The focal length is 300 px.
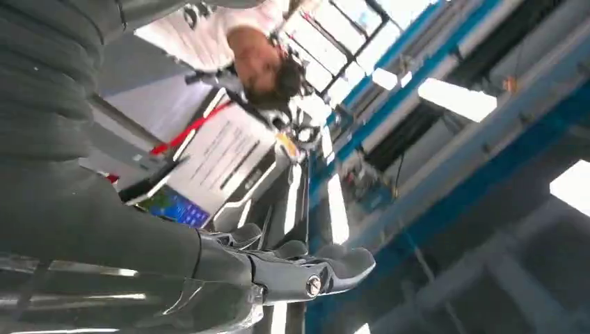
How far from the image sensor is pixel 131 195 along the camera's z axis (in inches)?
53.36

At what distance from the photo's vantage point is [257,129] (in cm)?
788.5

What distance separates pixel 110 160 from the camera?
1.387m

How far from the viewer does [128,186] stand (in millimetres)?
1432

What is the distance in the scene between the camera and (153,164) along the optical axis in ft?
5.010
